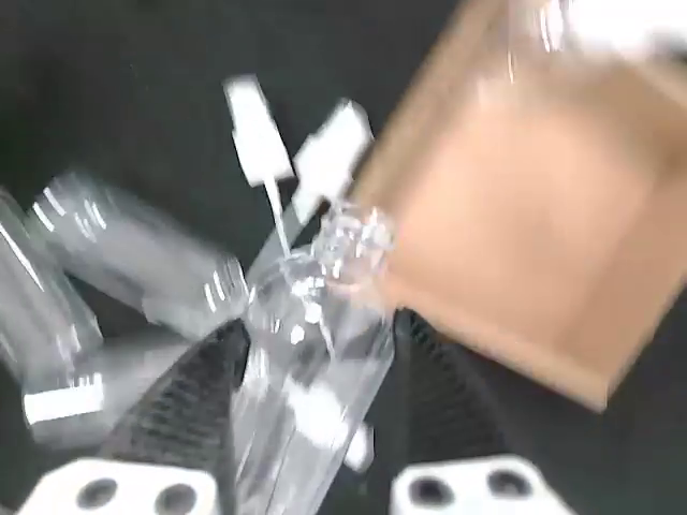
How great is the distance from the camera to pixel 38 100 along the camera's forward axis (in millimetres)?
232

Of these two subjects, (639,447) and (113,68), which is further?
(639,447)

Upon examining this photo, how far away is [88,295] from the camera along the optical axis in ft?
0.815

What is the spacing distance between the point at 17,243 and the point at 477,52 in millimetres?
248

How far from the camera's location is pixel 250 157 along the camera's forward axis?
24.3 centimetres

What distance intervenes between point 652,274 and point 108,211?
0.269 metres

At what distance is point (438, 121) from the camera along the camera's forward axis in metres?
0.258

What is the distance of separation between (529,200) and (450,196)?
1.79 inches

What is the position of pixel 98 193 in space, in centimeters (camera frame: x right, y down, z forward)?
(-11.7, -2.8, 24.0)

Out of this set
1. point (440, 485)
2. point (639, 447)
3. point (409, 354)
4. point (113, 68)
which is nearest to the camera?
point (440, 485)

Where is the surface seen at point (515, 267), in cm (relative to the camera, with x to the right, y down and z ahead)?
(10.2, 0.9, 27.7)

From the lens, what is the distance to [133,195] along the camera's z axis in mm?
242

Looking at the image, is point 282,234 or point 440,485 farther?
point 282,234

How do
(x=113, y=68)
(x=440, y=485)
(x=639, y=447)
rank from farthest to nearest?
(x=639, y=447) → (x=113, y=68) → (x=440, y=485)

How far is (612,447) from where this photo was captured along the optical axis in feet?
1.003

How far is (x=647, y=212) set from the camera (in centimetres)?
25.7

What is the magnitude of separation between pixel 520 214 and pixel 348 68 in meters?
0.123

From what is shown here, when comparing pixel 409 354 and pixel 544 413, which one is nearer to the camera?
pixel 409 354

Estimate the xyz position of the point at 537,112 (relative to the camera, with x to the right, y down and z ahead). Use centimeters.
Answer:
(10.9, -7.5, 26.4)

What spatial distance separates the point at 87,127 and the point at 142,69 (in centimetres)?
3.8

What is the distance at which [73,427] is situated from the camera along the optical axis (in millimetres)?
262

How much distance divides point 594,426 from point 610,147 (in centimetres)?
16.8

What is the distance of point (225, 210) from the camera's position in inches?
9.82
